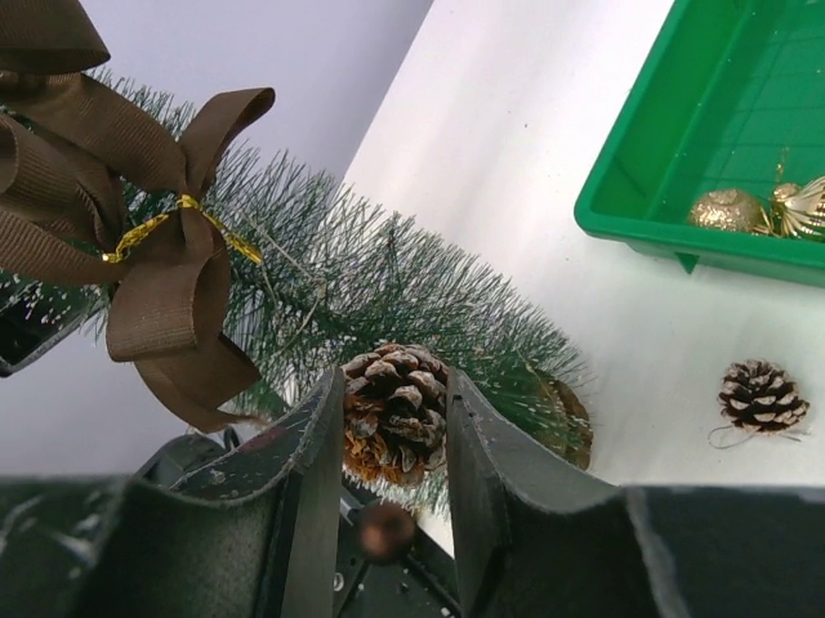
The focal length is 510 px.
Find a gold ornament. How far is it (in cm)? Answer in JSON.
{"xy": [726, 209], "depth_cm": 28.2}
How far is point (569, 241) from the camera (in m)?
0.39
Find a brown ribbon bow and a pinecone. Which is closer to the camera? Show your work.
Brown ribbon bow: at (93, 138), depth ≈ 14.7 cm
Pinecone: at (761, 399), depth ≈ 23.9 cm
Comparison: 14.7 < 23.9
Closer: brown ribbon bow
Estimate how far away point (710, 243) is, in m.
0.25
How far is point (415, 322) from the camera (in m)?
0.23
